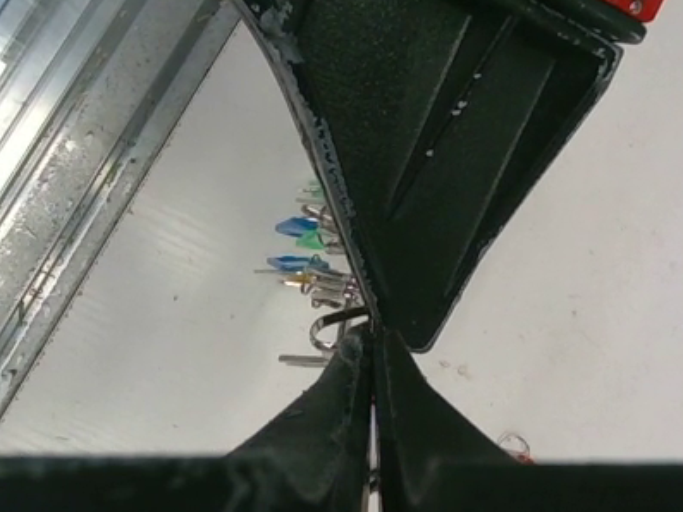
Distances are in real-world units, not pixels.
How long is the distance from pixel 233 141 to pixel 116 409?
0.143 metres

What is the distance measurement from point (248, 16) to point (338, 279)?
23.7 cm

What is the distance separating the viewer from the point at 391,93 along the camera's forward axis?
0.443 feet

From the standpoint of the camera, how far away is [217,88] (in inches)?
13.33

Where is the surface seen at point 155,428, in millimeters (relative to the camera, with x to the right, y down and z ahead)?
(-91, 85, 334)

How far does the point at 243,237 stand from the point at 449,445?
27.2 centimetres

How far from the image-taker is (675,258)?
42.3cm

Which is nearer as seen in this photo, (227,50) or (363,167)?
(363,167)

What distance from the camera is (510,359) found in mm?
390

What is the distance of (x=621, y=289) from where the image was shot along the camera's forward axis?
0.412m

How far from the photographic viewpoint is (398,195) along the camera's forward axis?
14.4cm

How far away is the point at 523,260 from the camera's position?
391mm

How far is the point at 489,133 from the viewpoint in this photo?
0.141 m

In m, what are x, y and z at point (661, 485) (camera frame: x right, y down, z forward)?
(0.016, 0.012, 0.032)

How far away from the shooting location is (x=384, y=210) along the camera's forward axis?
0.145 meters

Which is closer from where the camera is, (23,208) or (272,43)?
(272,43)

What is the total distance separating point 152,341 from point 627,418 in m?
0.294

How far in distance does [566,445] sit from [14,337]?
0.313 metres

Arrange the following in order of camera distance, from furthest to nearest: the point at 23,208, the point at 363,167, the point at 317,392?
the point at 23,208 > the point at 363,167 > the point at 317,392

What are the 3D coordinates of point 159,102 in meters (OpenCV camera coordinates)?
(-0.089, -0.075, 0.333)

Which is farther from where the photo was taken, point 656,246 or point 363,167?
point 656,246

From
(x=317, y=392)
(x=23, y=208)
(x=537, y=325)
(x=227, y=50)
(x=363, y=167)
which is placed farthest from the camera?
(x=537, y=325)

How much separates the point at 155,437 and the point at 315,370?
8.6 centimetres
